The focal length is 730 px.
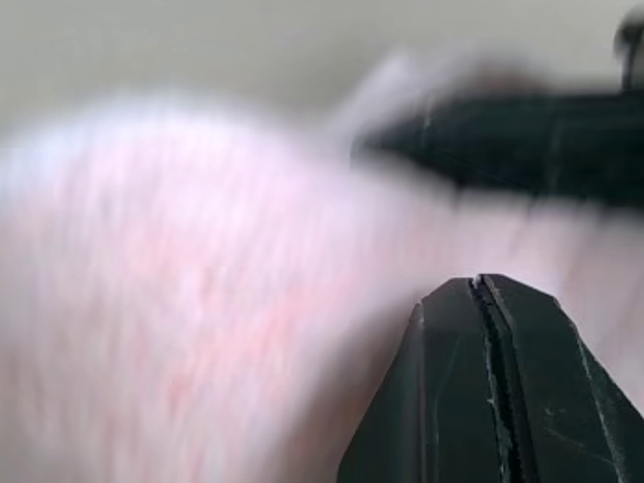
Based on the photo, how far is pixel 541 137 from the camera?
0.140 metres

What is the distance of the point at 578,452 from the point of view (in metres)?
0.060

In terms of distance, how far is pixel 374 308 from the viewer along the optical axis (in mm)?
94

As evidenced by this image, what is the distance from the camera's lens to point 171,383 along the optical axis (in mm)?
76

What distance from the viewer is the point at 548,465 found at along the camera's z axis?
2.33 inches

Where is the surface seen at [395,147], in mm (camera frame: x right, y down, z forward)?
(13, -17, 133)

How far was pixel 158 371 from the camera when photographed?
0.077 metres

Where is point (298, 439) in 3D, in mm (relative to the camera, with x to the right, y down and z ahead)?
(-2, 21, 77)

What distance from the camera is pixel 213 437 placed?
0.074 m

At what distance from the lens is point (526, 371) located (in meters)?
0.068

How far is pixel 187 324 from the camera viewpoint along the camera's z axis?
0.081 meters

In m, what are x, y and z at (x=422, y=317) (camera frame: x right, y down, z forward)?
(0.011, 0.008, 0.076)
